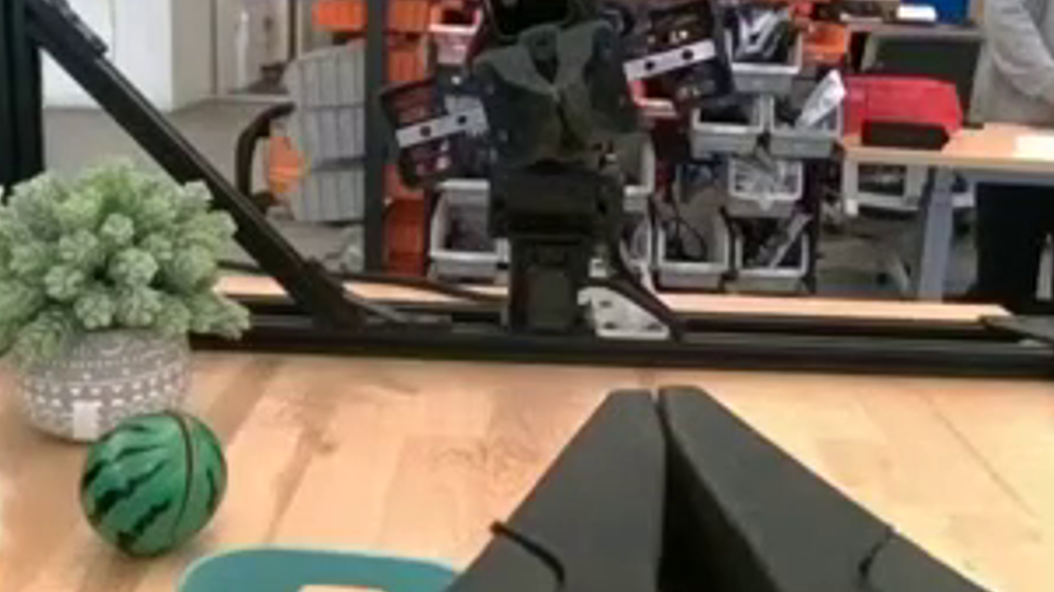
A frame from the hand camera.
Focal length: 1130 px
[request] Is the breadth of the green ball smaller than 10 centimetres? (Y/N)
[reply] Y
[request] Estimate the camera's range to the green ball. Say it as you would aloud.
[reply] forty-nine centimetres
